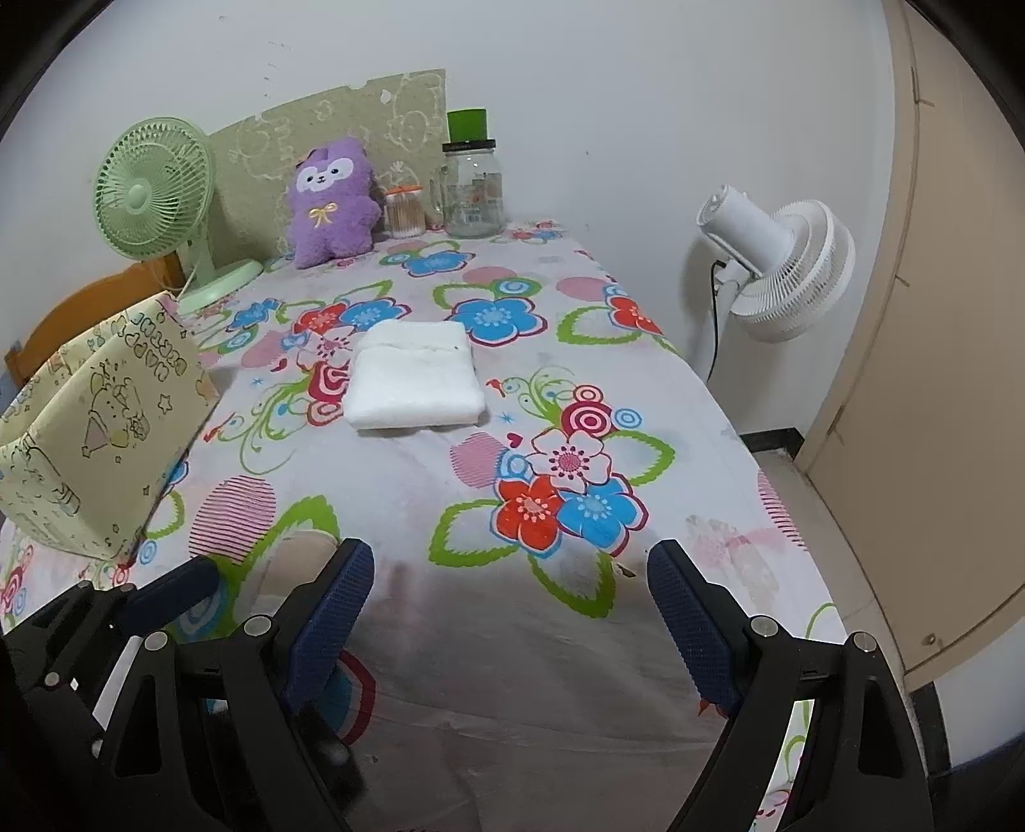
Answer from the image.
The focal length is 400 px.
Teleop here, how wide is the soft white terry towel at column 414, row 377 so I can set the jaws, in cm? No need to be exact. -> 7 centimetres
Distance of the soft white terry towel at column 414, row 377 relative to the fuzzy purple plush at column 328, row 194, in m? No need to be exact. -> 0.44 metres
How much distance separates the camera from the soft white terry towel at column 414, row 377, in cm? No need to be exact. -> 20 centimetres
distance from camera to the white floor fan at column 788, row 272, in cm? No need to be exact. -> 46 centimetres
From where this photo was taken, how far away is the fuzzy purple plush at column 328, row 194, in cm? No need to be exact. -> 44 centimetres
